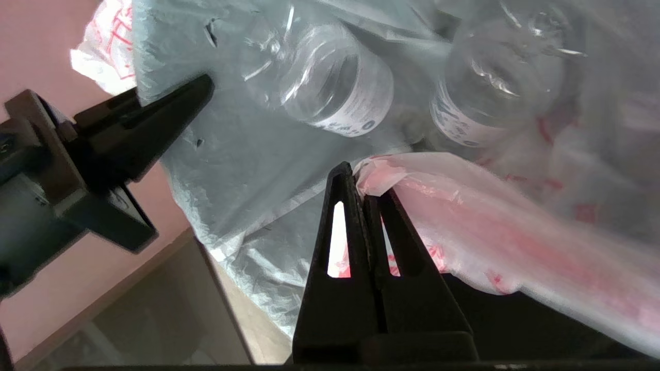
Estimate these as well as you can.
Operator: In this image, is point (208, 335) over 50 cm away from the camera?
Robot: Yes.
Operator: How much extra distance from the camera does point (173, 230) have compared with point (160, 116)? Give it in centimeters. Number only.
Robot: 51.4
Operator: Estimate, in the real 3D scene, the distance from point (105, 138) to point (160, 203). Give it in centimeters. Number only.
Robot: 53.4
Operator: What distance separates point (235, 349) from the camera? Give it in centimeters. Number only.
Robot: 119.5
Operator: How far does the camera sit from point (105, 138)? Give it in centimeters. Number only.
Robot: 17.8
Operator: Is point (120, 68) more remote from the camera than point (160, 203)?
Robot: No.
